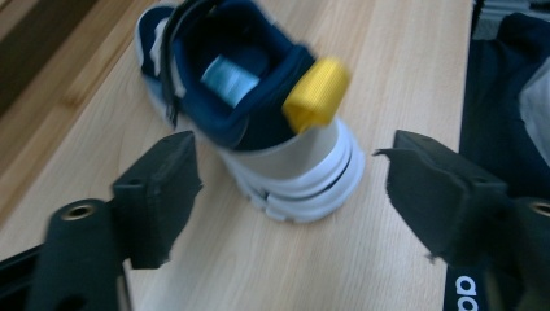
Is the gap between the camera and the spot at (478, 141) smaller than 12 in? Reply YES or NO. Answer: YES
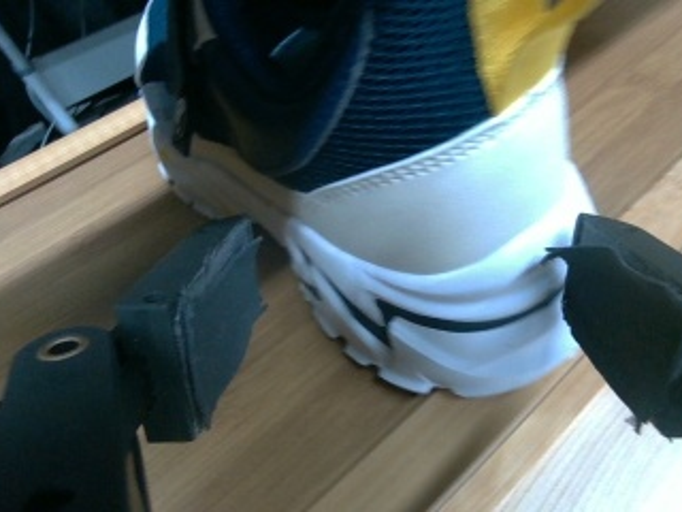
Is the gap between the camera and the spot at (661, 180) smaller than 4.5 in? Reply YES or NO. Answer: NO
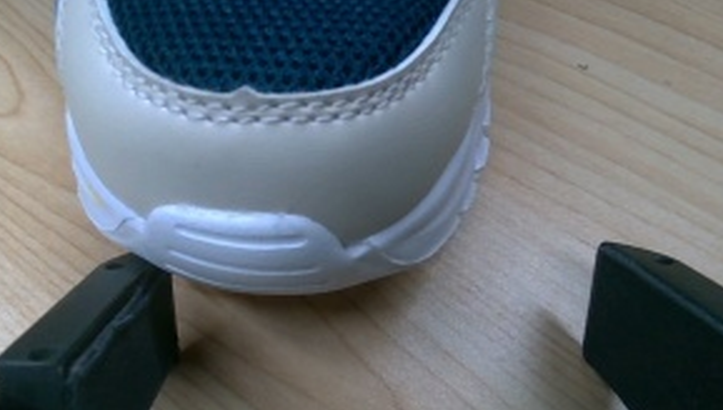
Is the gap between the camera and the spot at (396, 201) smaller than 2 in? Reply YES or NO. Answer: NO
